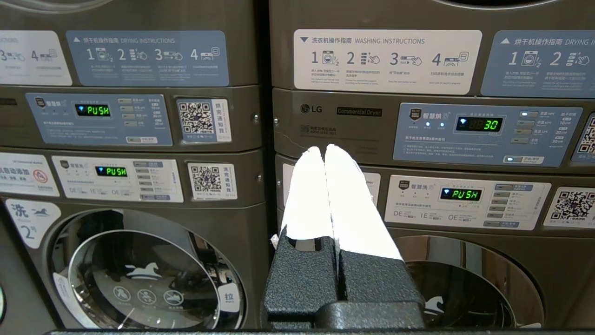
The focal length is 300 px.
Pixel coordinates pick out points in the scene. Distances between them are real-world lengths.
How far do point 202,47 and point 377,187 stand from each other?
407 mm

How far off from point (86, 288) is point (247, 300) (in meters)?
0.46

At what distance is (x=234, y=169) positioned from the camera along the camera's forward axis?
64.2cm

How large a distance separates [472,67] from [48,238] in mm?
1009

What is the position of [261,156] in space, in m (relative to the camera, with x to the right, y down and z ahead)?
(-0.081, -0.025, 0.652)

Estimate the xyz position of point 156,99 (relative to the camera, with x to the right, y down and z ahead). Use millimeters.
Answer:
(-272, -130, 575)

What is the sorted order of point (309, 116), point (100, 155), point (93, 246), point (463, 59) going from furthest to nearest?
point (93, 246) > point (100, 155) > point (309, 116) > point (463, 59)

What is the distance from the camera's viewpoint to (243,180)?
0.66 m

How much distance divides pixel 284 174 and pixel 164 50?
31.6 cm

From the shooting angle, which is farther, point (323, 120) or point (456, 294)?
point (456, 294)

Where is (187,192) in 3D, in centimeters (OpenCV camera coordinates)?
(-24.8, 5.4, 66.7)

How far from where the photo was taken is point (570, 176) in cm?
53.4

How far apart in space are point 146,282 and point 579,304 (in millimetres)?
1030

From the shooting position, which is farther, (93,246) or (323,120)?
(93,246)

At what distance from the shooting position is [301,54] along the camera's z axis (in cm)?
50.4

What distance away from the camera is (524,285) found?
25.66 inches

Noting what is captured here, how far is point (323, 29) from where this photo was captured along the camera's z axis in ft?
1.58

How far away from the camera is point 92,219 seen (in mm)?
724

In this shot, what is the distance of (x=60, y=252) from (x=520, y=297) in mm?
1122

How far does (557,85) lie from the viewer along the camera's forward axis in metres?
0.47

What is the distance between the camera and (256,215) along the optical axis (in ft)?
2.31

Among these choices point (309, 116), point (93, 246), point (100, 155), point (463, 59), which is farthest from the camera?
point (93, 246)
